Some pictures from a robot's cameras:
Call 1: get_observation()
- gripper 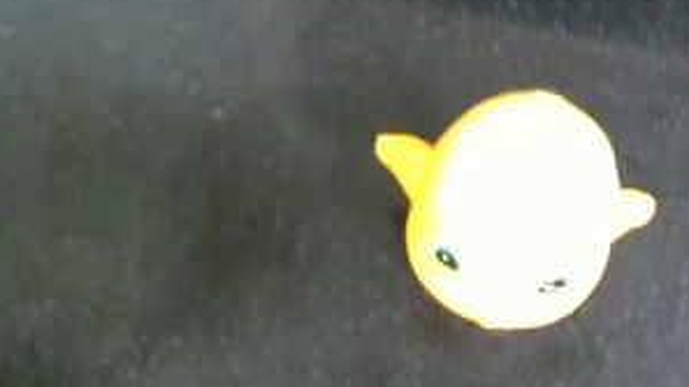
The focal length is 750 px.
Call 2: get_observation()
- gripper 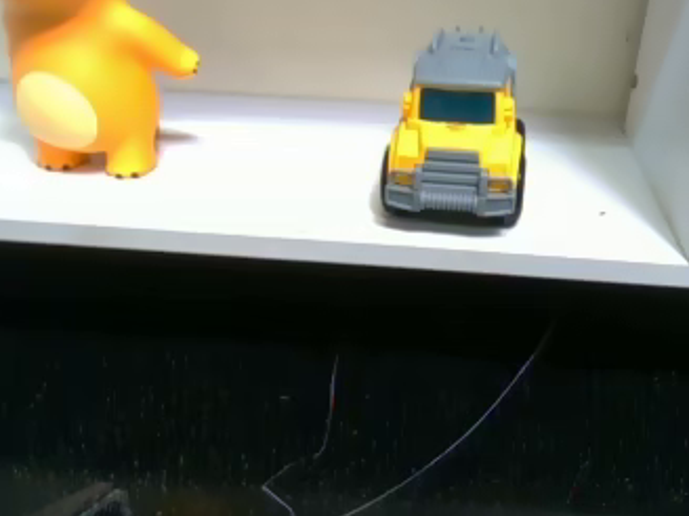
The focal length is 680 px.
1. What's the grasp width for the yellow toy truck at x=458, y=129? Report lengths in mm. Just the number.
54
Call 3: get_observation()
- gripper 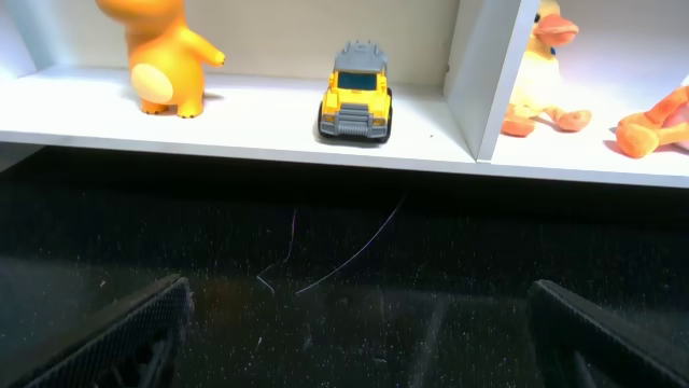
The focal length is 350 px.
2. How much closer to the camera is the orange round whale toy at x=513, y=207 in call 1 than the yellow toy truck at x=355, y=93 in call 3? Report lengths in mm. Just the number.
77
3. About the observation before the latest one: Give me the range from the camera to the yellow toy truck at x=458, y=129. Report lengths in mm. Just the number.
285
